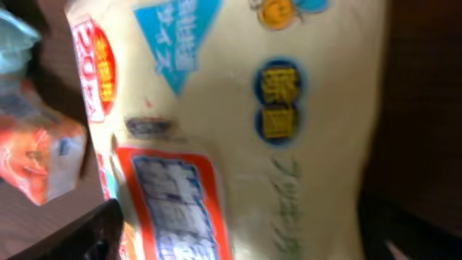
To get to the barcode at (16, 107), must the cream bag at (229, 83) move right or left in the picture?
left
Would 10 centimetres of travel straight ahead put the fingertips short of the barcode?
no
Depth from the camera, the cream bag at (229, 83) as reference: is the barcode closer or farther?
farther
